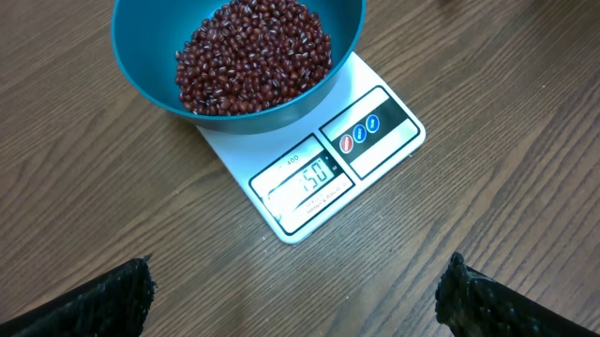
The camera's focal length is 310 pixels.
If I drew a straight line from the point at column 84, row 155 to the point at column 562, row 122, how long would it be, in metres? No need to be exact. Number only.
0.43
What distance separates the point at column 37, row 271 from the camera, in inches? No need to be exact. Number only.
10
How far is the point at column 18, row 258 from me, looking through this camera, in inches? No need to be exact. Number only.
10
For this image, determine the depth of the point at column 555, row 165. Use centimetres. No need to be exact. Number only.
25
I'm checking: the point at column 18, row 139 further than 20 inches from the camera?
no
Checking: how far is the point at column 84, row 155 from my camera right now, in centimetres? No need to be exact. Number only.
28
